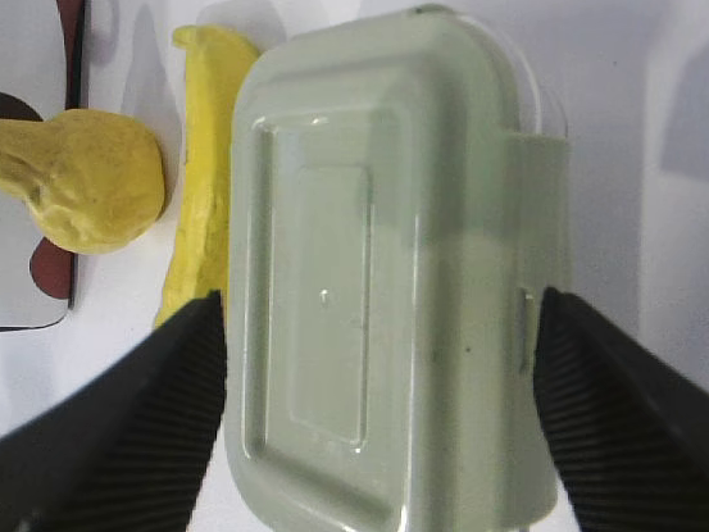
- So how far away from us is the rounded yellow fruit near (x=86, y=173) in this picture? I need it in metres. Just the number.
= 0.301
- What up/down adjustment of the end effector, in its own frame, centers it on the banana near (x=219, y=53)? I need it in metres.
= up by 0.022
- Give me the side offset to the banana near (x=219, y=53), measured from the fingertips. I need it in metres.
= left by 0.061
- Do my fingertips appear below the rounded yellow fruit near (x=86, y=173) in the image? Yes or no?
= yes
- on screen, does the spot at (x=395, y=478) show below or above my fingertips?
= below
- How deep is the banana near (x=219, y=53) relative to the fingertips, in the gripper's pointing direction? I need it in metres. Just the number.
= 0.161
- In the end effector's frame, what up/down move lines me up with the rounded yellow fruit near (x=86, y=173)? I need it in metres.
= down by 0.039
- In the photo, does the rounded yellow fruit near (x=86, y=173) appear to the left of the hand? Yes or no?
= yes
